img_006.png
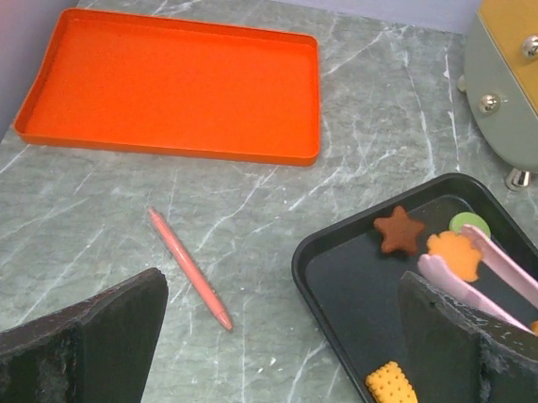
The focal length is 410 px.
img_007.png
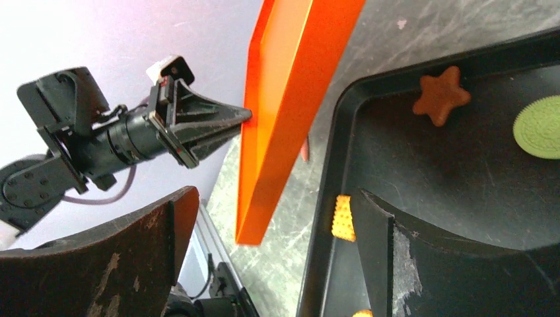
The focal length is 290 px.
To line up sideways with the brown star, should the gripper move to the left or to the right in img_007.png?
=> right
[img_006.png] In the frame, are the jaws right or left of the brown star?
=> left
